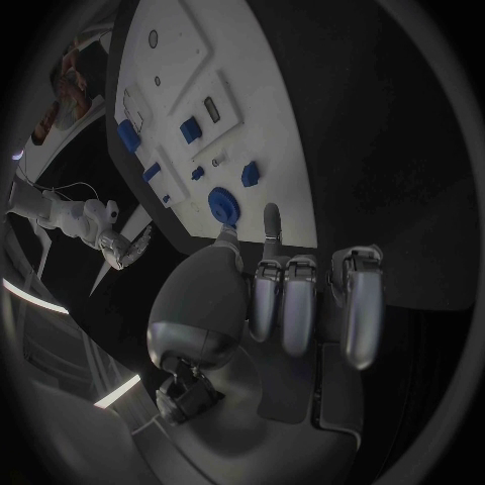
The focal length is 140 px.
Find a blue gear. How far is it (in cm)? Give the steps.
Pixel: (222, 204)
Edges: (210, 192), (237, 219)
Size in the image = sqrt((237 - 210)^2 + (219 - 192)^2) = 38 px
Real size ≈ 5.8 cm
Distance from the camera = focal length * real size / size in the image = 140 * 5.8 / 38 = 21.4 cm
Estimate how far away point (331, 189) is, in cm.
12.9
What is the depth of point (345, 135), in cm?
8.9
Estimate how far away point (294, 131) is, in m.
0.109
